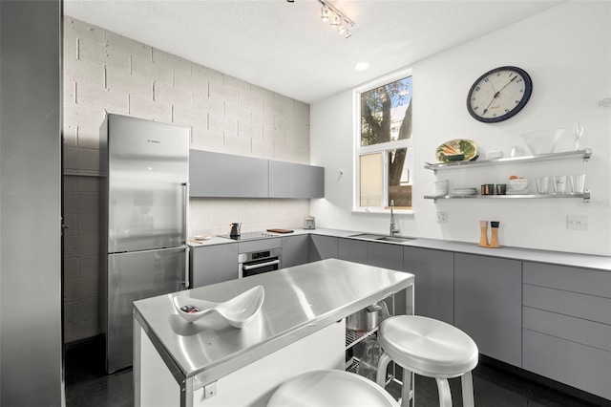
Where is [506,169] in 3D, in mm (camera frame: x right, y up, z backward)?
(1964, 331, -2676)

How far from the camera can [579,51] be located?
2.32 metres

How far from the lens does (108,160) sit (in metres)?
2.22

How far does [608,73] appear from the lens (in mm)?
2193

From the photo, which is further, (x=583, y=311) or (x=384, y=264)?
(x=384, y=264)

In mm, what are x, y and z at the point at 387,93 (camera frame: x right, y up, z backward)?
(1152, 1556, -3863)

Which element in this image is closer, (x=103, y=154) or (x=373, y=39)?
(x=103, y=154)

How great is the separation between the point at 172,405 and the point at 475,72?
3635 millimetres

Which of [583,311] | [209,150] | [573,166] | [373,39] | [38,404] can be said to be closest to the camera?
[38,404]

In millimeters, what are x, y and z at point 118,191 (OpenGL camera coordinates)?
(-1532, 98, -2248)

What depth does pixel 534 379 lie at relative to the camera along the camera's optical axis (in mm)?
2139

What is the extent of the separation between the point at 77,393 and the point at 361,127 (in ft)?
13.7

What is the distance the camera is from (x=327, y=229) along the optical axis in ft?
14.3

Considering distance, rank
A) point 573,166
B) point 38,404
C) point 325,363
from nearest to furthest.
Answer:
point 38,404 → point 325,363 → point 573,166

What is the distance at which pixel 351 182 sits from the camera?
4.14m

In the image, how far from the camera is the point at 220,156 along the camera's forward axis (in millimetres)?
3330

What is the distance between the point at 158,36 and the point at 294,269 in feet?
9.28

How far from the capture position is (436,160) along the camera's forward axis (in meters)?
3.19

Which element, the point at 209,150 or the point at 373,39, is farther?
the point at 209,150

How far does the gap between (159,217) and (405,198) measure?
2849 millimetres

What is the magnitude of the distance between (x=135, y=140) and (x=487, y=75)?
3.43 metres

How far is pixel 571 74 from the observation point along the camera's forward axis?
2350 millimetres

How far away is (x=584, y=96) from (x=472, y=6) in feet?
3.99
